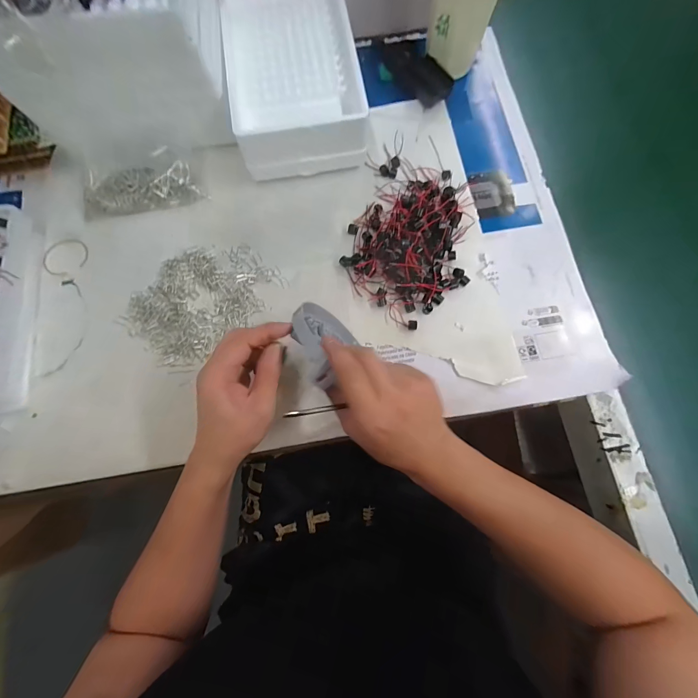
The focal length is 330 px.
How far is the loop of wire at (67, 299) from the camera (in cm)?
40.0
